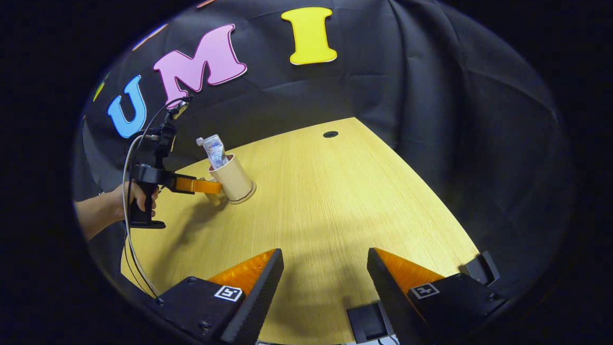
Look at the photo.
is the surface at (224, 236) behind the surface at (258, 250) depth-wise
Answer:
yes
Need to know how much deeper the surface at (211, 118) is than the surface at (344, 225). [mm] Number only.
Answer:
301
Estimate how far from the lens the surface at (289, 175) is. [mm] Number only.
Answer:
450
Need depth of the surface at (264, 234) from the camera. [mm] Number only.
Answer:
304
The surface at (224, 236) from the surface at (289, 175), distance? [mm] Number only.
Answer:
243
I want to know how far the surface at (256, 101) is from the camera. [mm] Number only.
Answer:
568
